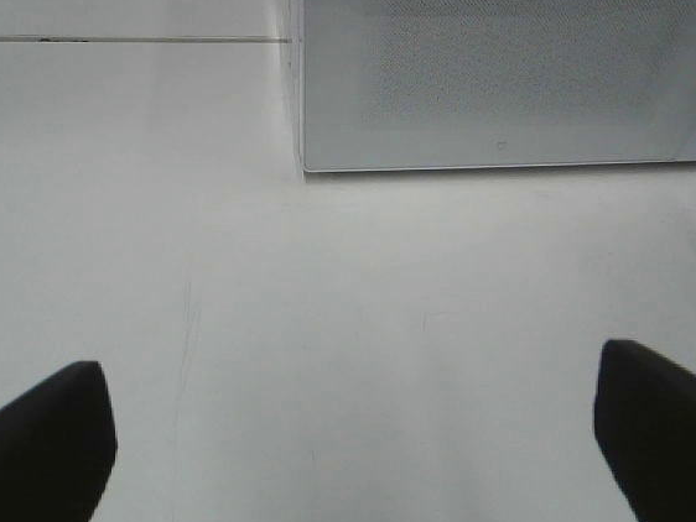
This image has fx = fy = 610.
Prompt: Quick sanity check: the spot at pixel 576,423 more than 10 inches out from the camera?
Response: yes

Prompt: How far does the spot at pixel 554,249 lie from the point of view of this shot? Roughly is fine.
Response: about 20 inches

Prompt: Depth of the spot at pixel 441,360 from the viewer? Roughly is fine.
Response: about 17 inches

